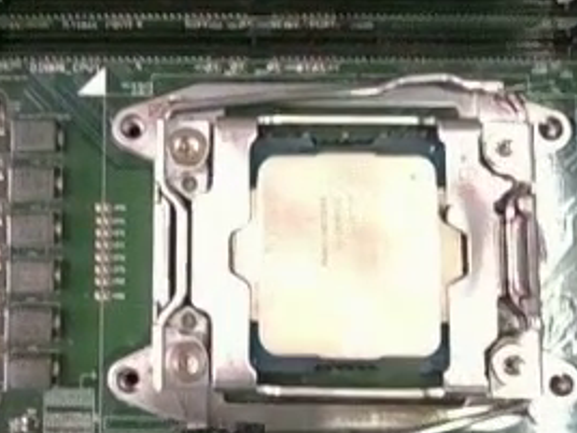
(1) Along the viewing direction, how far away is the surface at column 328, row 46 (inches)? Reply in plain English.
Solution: From the lens, the surface at column 328, row 46 is about 7.6 in away.
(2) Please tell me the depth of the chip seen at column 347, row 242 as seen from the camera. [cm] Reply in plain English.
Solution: The range from the camera to the chip seen at column 347, row 242 is 18.7 cm.
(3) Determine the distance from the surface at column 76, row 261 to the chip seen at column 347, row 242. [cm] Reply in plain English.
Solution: The Euclidean distance from the surface at column 76, row 261 to the chip seen at column 347, row 242 measures 6.0 cm.
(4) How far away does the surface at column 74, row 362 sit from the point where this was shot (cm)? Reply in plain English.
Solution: Relative to the camera, the surface at column 74, row 362 sits at a depth of 18.8 cm.
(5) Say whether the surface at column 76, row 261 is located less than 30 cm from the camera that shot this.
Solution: yes
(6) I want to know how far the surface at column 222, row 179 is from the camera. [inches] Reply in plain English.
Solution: Seen from the camera, the surface at column 222, row 179 lies at a depth of 7.3 in.
